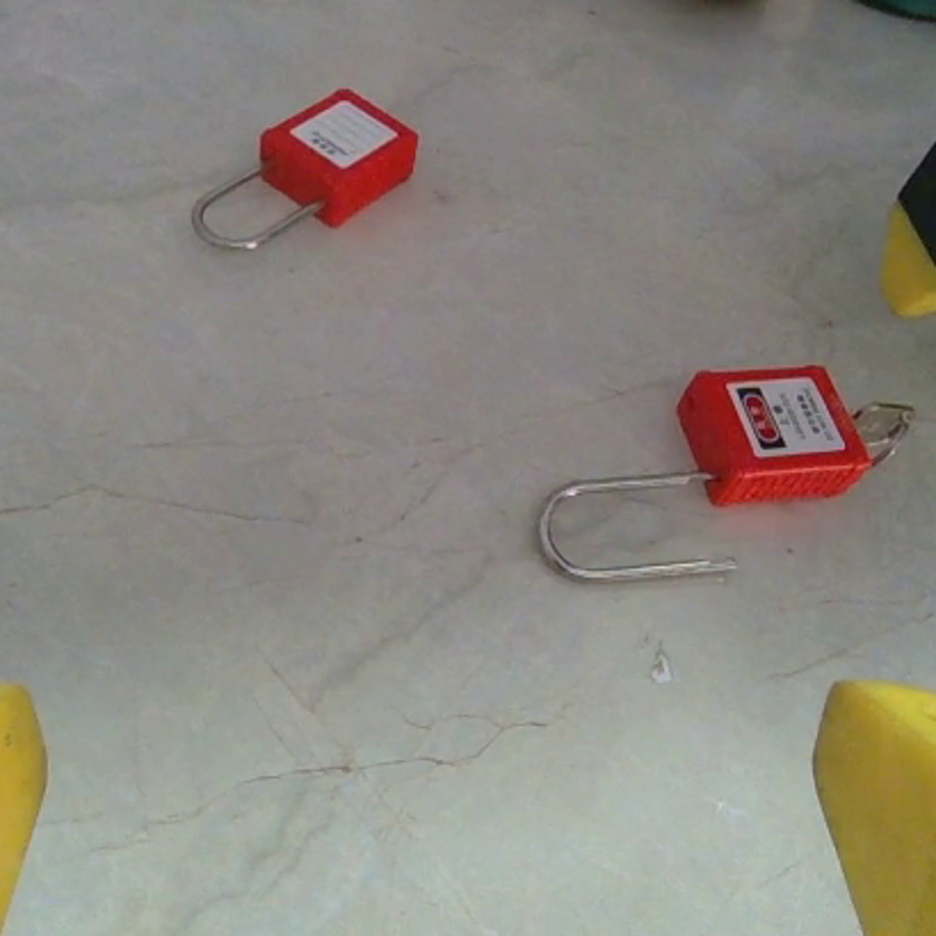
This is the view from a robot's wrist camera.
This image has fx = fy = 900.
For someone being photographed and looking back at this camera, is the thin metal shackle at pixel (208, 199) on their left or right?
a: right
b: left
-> a
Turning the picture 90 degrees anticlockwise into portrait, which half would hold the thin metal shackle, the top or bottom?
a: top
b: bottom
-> b
